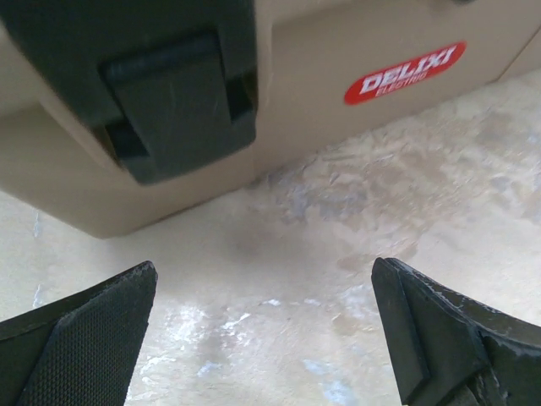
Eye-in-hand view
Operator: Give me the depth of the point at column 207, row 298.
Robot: 21.9 centimetres
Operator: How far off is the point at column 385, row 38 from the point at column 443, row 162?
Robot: 12.5 centimetres
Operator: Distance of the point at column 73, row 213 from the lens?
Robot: 18.1 centimetres
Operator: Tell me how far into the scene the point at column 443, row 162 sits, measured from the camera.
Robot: 25.1 centimetres
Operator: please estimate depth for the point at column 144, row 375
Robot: 20.3 centimetres
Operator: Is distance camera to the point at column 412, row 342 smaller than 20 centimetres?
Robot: yep
